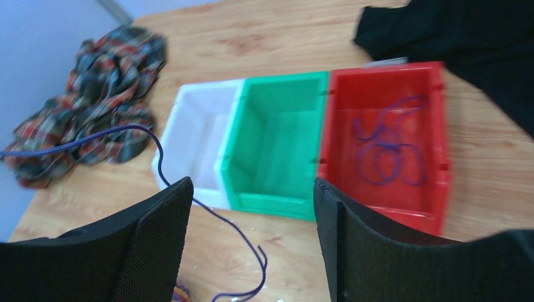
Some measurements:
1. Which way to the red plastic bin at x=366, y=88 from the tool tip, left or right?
To center on the red plastic bin at x=366, y=88, the arm must translate right.
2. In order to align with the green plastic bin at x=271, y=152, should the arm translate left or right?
From the hand's current position, the green plastic bin at x=271, y=152 is to the right.
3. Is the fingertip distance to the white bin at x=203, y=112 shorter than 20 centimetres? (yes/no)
No.
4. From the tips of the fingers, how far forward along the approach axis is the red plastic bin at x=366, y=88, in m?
The remaining forward travel before the fingers are even with the red plastic bin at x=366, y=88 is 0.198 metres.
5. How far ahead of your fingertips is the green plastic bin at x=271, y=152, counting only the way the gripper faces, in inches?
The green plastic bin at x=271, y=152 lies ahead of the gripper tips, along the gripper axis, by 7.1 inches.
